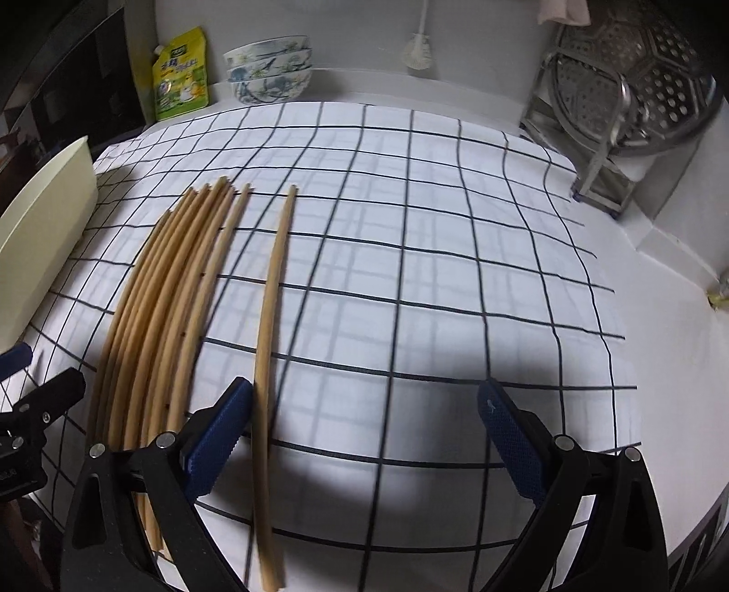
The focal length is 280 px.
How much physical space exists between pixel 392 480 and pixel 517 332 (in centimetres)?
9.9

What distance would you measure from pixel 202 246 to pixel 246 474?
135 millimetres

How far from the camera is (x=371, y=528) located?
87 mm

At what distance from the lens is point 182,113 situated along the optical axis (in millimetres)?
332

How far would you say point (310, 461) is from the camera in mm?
101

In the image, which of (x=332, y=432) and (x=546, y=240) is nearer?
(x=332, y=432)

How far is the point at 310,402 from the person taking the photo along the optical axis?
4.50 inches

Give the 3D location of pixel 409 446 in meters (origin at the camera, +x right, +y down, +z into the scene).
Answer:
(0.018, 0.057, 0.106)

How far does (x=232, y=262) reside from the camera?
0.151 m

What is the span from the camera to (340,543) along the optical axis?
83mm

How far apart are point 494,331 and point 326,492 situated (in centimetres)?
11.2

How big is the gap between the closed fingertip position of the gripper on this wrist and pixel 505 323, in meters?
0.081

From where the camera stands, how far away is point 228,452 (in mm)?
80

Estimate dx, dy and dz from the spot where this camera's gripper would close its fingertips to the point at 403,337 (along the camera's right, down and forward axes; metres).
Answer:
(0.017, -0.024, 0.004)

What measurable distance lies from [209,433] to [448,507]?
0.096 meters

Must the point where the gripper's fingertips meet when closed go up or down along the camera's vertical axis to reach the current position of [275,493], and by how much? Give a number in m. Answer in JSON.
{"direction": "down", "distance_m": 0.038}

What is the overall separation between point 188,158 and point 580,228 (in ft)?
1.290

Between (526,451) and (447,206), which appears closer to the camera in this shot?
(526,451)

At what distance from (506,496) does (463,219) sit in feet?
0.559

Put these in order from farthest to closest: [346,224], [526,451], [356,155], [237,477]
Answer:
[356,155] > [346,224] > [237,477] > [526,451]

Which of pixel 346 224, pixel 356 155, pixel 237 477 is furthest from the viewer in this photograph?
pixel 356 155

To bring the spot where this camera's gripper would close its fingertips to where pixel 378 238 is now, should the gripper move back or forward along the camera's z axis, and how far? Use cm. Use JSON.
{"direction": "forward", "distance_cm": 3.7}

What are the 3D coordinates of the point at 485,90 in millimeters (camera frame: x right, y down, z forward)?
(191, -351, 312)

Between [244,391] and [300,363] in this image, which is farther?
[300,363]

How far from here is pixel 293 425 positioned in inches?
4.28

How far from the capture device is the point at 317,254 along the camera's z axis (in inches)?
6.18

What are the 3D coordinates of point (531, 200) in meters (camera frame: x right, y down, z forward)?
(0.148, -0.099, 0.206)
